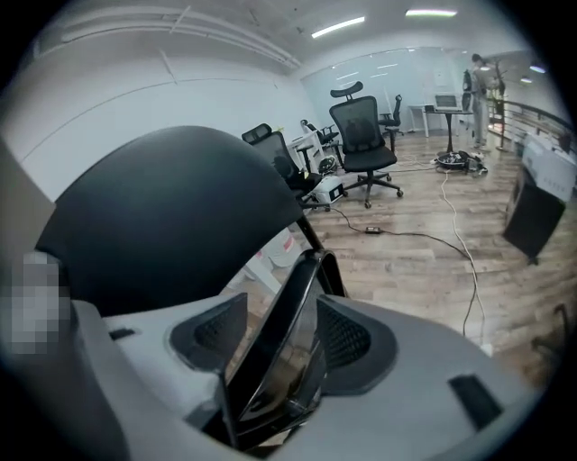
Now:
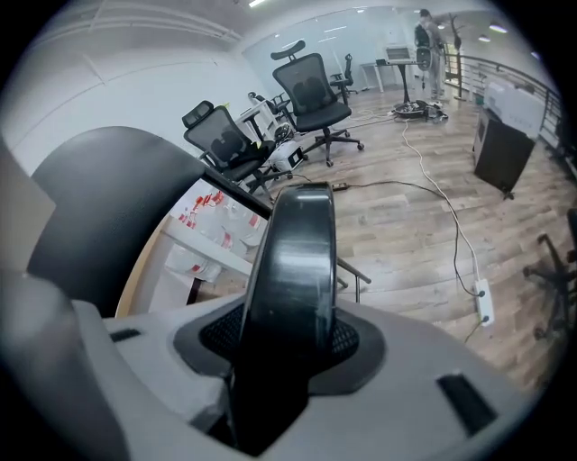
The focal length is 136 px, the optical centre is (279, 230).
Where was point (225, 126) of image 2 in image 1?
[278, 150]
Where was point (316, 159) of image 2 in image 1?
[355, 198]
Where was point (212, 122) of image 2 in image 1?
[267, 145]
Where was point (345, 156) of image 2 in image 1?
[384, 200]
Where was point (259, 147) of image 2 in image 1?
[306, 177]
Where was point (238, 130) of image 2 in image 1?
[289, 156]
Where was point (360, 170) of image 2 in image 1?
[395, 217]
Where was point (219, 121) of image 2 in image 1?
[273, 144]
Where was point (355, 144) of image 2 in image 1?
[395, 190]
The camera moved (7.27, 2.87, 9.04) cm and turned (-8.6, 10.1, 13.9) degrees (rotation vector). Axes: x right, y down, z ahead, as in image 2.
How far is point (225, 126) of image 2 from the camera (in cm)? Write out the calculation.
Match in image 1: (278, 150)
Lens distortion: too large to triangulate
Depth ≈ 119.4 cm
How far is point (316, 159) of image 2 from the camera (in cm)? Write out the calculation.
Match in image 1: (355, 198)
Lens distortion: too large to triangulate
Depth ≈ 142.6 cm
